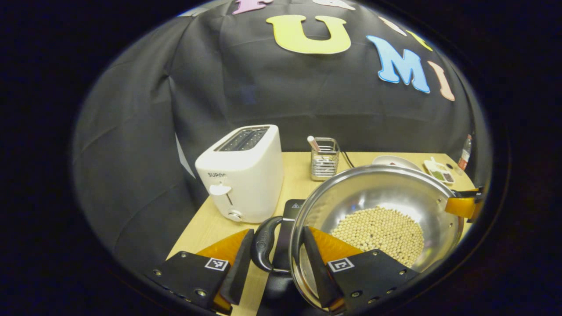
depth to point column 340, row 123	53 cm.
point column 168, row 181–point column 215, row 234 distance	43 cm.
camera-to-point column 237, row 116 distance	55 cm.
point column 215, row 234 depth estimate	25 cm.
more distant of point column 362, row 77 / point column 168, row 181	Point column 168, row 181.
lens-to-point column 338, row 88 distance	45 cm.
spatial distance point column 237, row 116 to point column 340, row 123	44 cm.
